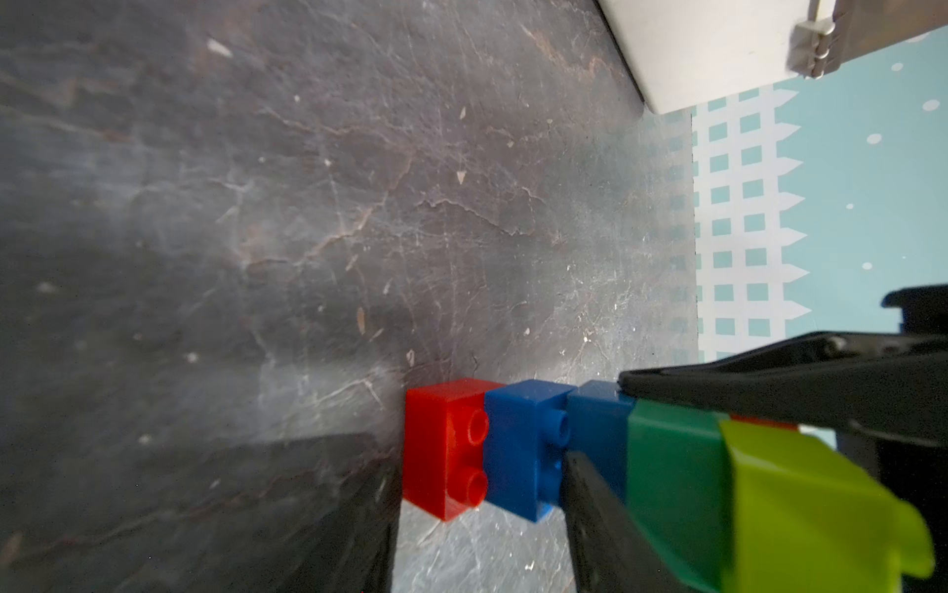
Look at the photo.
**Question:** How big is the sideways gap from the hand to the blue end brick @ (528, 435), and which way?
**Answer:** Right 1.5 centimeters

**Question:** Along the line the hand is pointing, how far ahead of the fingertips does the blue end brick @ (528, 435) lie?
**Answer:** 0.5 centimeters

